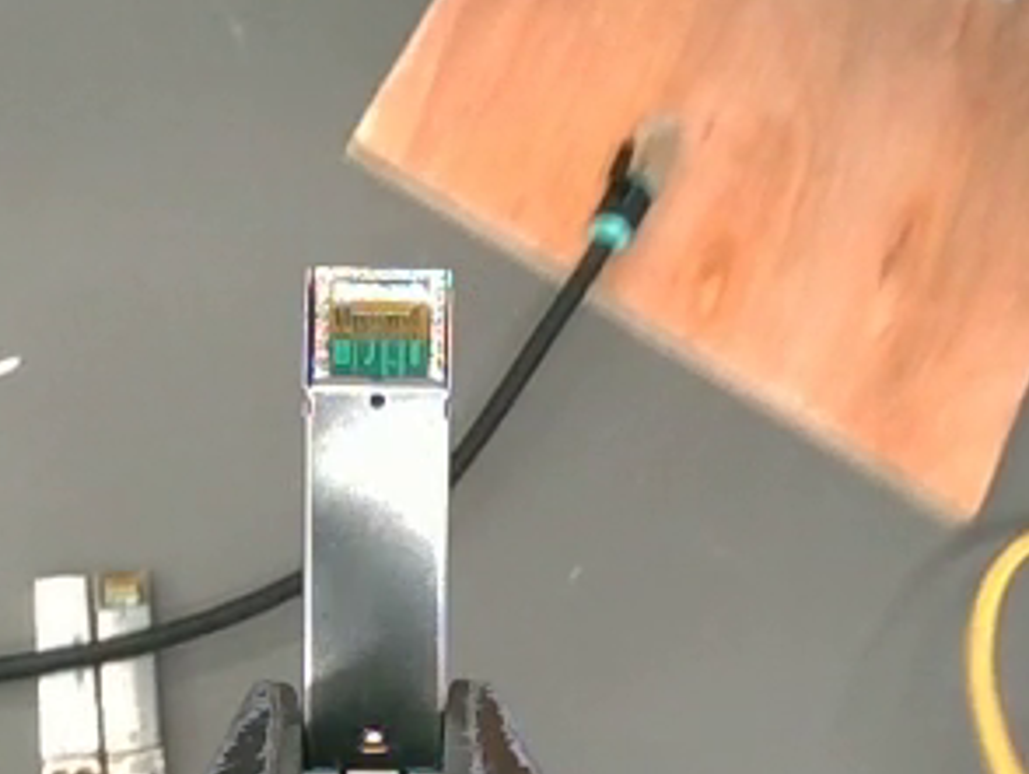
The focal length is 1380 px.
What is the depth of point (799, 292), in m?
0.419
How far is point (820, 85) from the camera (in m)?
0.434
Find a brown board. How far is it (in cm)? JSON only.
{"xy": [904, 131], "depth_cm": 43.9}
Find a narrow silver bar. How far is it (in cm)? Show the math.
Position in the image: (376, 348)
Edges: (306, 532), (446, 532)
Span in the image = 446 - 306 = 140 px
True span: about 1.3 cm
Distance = focal length * true span / span in the image = 1380 * 1.3 / 140 = 12.8 cm
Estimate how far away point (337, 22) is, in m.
0.408
